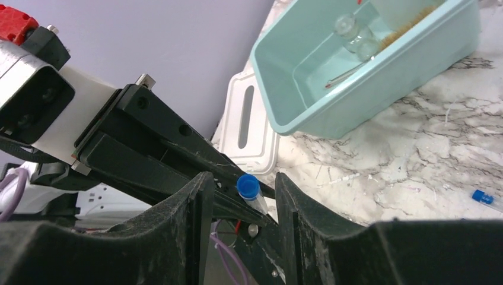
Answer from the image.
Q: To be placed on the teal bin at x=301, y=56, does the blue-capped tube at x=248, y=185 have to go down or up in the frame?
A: up
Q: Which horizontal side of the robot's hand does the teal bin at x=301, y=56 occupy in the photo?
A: right
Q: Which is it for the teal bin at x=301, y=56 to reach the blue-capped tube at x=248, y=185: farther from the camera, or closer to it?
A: closer
